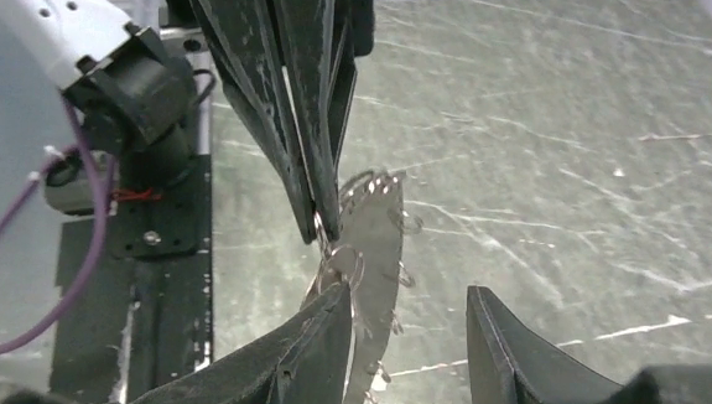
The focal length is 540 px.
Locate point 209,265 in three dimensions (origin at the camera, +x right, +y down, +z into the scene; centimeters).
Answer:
(-13.0, 5.8, 50.5)

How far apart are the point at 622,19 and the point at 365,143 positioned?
438 millimetres

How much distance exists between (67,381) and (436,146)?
0.398 m

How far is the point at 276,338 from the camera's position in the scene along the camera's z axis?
10.5cm

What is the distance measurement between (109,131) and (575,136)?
47.0cm

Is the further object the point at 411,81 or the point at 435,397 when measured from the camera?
the point at 411,81

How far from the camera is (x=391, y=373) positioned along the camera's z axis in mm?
445

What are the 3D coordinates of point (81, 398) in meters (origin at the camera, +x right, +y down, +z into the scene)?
(-0.209, 0.151, 0.434)

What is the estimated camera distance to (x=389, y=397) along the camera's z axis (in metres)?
0.434

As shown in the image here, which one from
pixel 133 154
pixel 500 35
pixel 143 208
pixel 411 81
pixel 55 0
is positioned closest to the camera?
pixel 55 0

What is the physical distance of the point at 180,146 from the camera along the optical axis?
52.4 cm

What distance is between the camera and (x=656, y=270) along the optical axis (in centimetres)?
49.9

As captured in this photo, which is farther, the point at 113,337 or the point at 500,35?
the point at 500,35

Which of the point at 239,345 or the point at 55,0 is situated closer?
the point at 55,0

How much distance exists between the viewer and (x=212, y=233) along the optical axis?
526 mm

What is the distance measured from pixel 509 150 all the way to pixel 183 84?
0.334 meters

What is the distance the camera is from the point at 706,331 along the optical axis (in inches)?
18.13

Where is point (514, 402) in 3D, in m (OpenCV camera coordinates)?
(0.021, 0.027, 0.069)

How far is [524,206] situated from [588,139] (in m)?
0.134

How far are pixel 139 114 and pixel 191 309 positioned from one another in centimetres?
16.5

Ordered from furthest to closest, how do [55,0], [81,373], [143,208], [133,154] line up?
[143,208] → [133,154] → [81,373] → [55,0]

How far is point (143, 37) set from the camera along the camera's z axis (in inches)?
17.50

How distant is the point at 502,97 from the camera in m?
0.636
